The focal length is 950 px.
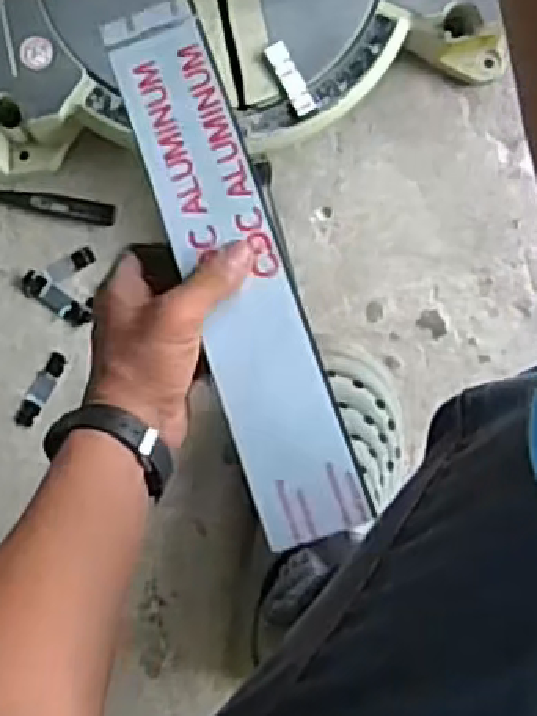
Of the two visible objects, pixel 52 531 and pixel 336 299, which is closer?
pixel 52 531

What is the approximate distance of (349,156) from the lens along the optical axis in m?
0.810

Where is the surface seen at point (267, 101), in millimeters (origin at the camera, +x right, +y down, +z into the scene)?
(-1, -202, 732)

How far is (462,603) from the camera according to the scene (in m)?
0.366

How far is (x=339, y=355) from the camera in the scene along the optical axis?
0.753 m

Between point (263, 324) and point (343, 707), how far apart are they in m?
0.230

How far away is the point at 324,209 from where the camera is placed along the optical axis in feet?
2.655

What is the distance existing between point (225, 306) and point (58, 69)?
300 mm

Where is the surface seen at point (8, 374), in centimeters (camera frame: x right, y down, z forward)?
(-22.1, 1.2, 80.5)

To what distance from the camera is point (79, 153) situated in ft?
2.596

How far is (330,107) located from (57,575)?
44.3 centimetres

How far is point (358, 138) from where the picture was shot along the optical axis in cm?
81.1

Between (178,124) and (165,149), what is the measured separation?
18 mm

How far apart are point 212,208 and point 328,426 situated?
148 millimetres

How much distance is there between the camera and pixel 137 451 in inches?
19.97

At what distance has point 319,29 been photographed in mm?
738

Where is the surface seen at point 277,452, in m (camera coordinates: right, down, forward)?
(0.004, 0.053, 0.548)

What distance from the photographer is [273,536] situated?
0.545 meters

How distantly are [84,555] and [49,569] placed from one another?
20 millimetres
